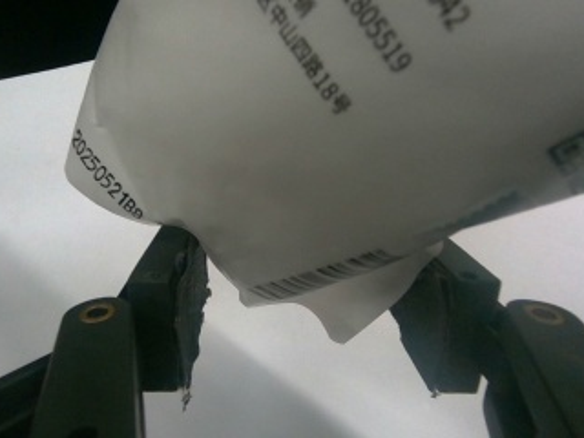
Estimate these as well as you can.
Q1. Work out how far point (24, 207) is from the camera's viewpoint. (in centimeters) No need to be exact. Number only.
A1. 20

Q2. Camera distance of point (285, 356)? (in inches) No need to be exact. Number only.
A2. 6

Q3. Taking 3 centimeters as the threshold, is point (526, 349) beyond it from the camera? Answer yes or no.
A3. Yes.

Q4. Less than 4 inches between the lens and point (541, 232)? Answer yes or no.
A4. No.

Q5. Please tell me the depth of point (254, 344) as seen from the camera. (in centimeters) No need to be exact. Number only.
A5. 15

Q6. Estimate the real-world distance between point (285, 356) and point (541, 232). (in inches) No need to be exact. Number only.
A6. 6

